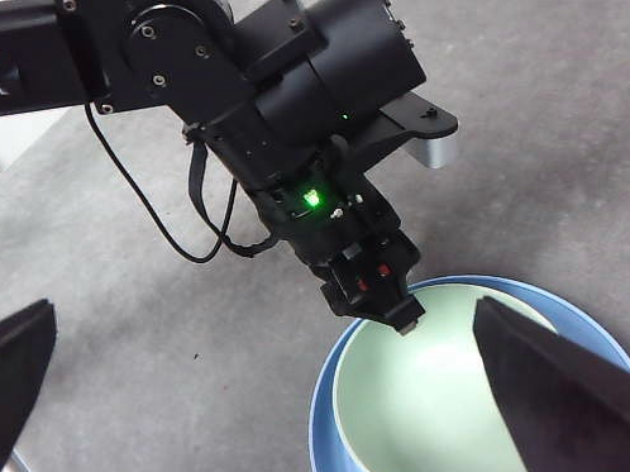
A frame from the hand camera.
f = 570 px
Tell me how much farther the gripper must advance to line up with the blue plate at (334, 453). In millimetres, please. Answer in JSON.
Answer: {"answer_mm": 178}
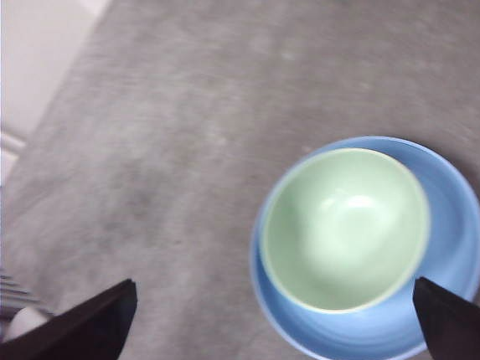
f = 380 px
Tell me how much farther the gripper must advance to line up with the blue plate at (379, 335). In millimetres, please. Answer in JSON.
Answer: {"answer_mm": 145}
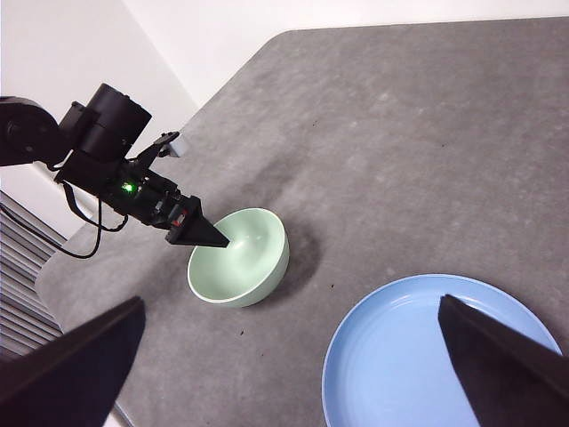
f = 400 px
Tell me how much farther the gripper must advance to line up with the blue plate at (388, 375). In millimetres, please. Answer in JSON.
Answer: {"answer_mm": 189}
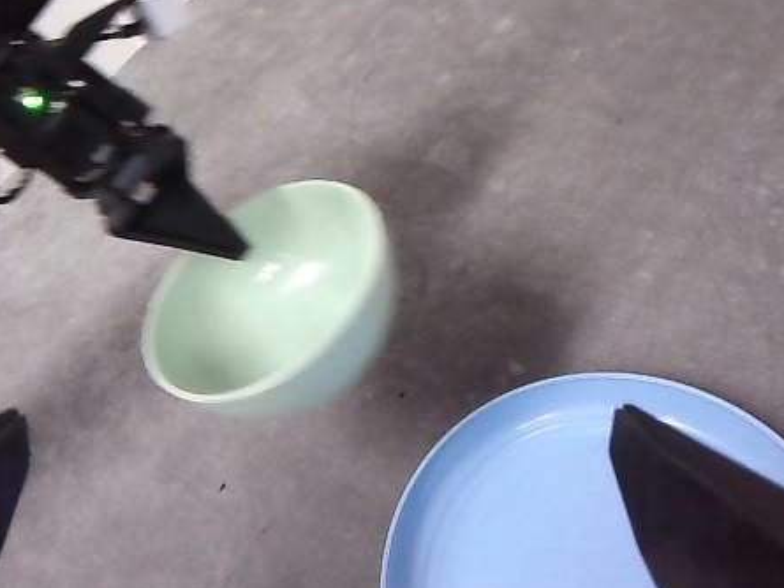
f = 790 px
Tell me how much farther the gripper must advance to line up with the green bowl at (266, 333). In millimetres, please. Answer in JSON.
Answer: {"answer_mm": 285}
